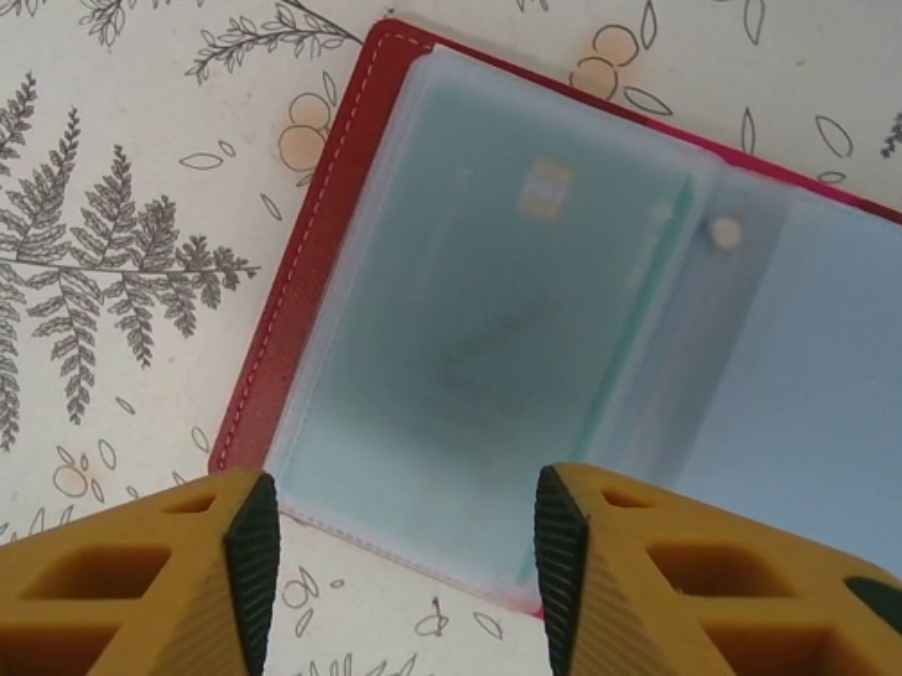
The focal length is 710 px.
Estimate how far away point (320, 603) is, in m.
0.154
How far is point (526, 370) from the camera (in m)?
0.139
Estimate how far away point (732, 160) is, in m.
0.140
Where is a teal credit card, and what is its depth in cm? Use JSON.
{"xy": [515, 244], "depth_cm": 13.7}
